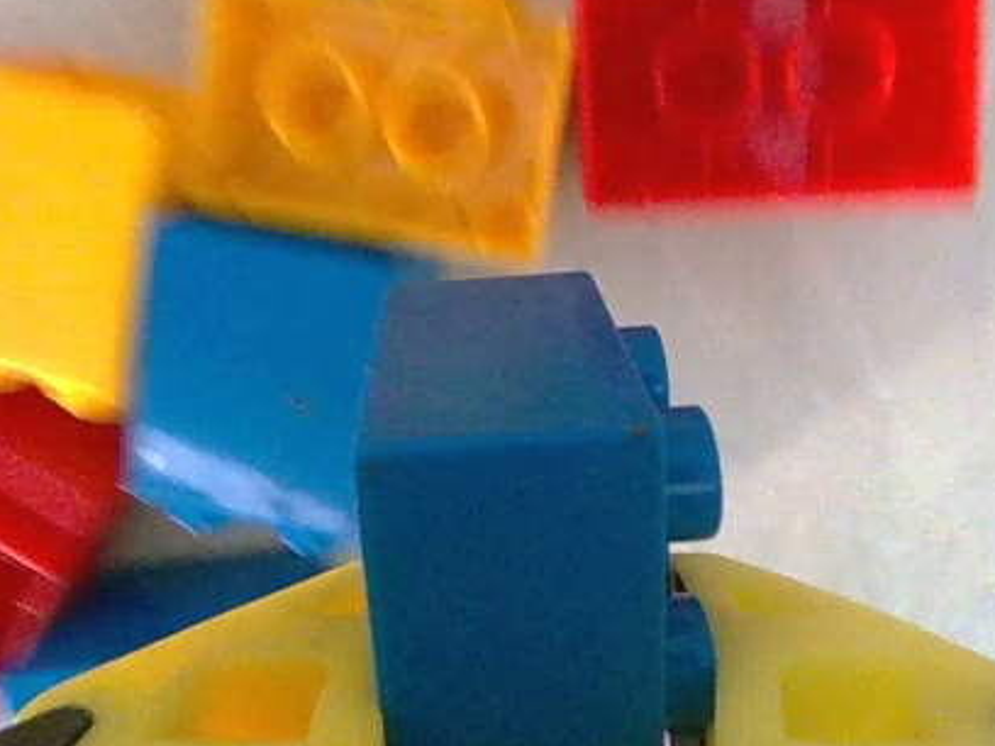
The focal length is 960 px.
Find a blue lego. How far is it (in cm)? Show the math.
Pixel: (525, 508)
Edges: (364, 550), (666, 550)
Span in the image = 666 - 364 = 302 px
True span ≈ 1.9 cm
Depth = focal length × true span / span in the image = 960 × 1.9 / 302 = 6.0 cm
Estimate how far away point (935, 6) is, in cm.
11.3
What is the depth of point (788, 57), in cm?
11.6
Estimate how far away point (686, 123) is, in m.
0.120
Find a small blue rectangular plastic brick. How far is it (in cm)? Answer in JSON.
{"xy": [259, 320], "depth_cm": 12.0}
